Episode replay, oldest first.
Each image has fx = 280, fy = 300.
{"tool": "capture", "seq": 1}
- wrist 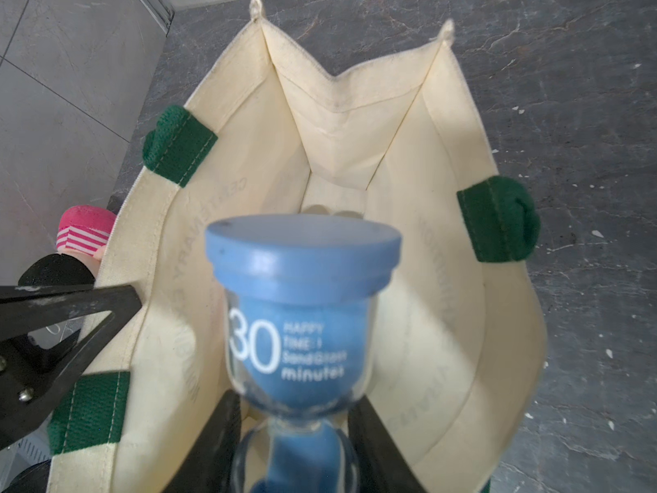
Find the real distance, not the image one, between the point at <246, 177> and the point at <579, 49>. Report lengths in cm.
~41.1 centimetres

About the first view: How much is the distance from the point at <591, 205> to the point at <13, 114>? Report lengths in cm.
~79.7 centimetres

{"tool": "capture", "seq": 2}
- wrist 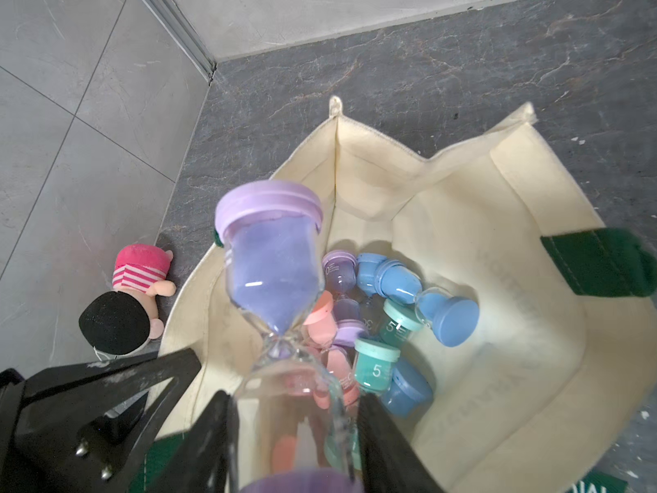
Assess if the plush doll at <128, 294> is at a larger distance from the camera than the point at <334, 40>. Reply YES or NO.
NO

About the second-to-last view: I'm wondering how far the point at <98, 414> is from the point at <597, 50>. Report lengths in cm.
~56.3 centimetres

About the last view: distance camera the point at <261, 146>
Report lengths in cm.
~51.2 centimetres

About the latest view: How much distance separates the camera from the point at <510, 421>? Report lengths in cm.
~18.6 centimetres

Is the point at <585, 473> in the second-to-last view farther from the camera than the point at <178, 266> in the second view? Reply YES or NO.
NO

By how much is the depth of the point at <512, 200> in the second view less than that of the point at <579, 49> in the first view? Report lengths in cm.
15.9 centimetres

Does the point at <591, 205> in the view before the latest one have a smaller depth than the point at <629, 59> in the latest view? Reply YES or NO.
YES

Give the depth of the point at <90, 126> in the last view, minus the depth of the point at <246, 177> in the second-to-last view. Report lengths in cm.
26.2 centimetres

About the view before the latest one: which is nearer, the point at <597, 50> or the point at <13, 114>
The point at <597, 50>

